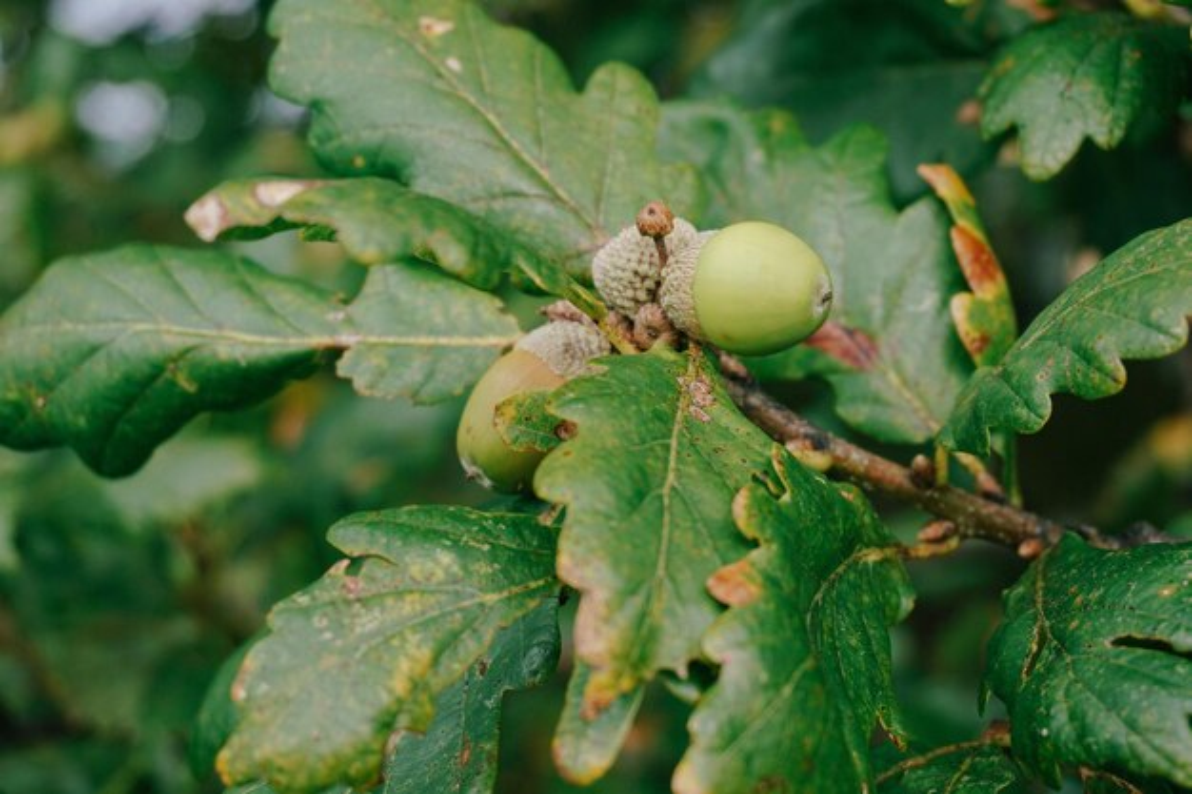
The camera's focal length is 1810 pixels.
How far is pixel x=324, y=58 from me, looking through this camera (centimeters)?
30.1 centimeters, roughly.
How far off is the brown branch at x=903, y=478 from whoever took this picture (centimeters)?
It's 28.7 centimeters away.
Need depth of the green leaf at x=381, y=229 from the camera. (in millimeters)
255 millimeters, roughly.
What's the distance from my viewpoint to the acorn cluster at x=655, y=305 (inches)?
Maybe 10.7 inches.
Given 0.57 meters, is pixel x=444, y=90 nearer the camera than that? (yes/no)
yes
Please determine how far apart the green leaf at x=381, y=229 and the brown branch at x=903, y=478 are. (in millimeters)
Around 93 millimeters.
